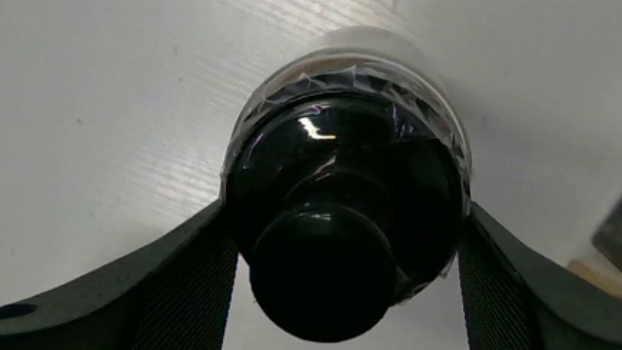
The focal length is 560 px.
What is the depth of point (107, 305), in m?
0.079
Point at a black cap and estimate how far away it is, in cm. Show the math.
Pixel: (322, 263)
Opposite edges: (250, 272), (395, 272)
Span in pixels = 395 − 250 = 145 px
Physical span ≈ 2.6 cm
Distance = focal length × physical span / span in pixels = 560 × 2.6 / 145 = 10.0 cm
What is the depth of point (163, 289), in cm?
9.6
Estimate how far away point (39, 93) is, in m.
0.317
